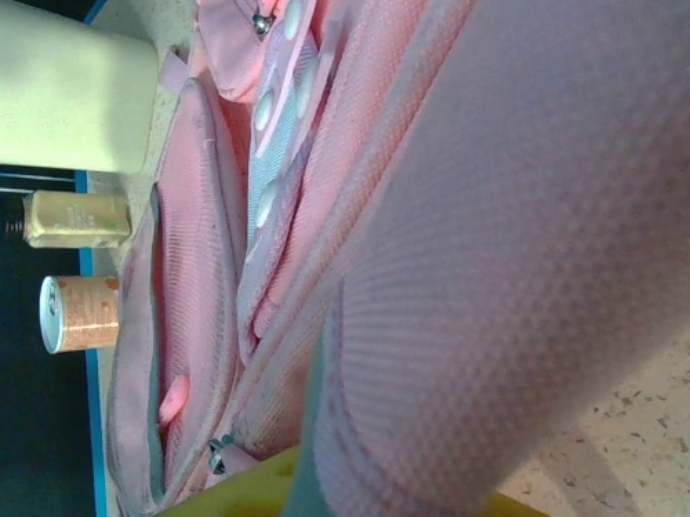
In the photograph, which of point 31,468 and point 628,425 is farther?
point 31,468

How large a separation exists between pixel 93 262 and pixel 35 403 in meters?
0.18

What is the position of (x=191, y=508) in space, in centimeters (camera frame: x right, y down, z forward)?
(-2.0, 3.2, 6.8)

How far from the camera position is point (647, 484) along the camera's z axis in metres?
0.18

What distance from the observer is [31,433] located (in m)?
0.61

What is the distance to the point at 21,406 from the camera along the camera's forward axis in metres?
0.61

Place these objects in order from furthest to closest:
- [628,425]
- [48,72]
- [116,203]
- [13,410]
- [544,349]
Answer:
[13,410] → [116,203] → [48,72] → [628,425] → [544,349]

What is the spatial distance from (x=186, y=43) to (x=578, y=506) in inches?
16.35

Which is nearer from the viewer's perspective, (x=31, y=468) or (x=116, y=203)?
(x=116, y=203)

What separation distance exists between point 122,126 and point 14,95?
0.09 meters

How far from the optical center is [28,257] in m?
0.63

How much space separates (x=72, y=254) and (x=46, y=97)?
0.943ft

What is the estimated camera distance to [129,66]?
464mm

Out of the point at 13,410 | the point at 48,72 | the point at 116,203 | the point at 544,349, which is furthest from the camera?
the point at 13,410

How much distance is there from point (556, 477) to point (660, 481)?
0.04 meters

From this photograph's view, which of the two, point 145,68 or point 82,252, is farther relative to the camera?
point 82,252

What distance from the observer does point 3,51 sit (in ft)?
1.31

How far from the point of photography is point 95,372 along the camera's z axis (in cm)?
63.4

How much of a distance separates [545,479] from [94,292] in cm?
44.4

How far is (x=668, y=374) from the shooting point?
179 mm

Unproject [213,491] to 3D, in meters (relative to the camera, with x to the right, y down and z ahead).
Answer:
(-0.018, 0.032, 0.072)

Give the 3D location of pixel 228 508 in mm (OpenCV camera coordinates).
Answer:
(-15, 32, 69)

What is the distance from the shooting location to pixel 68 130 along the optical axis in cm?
44.9
